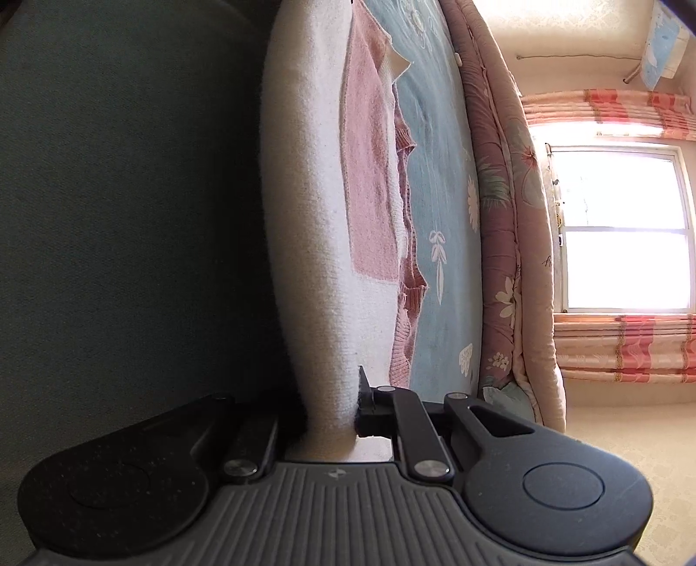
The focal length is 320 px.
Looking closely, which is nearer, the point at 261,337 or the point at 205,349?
the point at 205,349

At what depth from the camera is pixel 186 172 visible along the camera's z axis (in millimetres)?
128

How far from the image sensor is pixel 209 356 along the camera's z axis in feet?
0.46

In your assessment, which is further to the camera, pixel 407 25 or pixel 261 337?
pixel 407 25

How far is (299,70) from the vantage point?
97mm

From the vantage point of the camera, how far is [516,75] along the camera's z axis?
192.8 centimetres

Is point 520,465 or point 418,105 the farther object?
point 418,105

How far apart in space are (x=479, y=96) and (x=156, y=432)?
1165 millimetres

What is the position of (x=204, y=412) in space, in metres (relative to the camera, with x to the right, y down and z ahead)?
(-0.036, 0.030, 0.078)

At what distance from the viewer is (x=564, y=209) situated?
6.764ft

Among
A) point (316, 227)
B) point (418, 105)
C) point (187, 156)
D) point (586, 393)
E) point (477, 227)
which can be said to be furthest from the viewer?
point (586, 393)

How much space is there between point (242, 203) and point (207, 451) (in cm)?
12.6

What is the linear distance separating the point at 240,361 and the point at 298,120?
0.376 feet

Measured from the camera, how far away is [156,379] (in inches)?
4.64

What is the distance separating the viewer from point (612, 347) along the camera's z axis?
171.0 cm

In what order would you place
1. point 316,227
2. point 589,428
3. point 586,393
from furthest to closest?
1. point 586,393
2. point 589,428
3. point 316,227

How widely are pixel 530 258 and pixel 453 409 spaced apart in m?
0.92

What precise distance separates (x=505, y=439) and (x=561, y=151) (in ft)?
9.67

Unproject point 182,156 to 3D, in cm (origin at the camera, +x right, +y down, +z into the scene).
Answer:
(-7.1, -6.5, 12.5)

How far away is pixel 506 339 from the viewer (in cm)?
83.9

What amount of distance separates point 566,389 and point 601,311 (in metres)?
0.66

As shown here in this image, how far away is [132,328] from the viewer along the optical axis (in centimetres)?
11.0

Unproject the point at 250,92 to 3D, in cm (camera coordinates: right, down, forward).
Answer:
(-5.1, -12.0, 15.5)
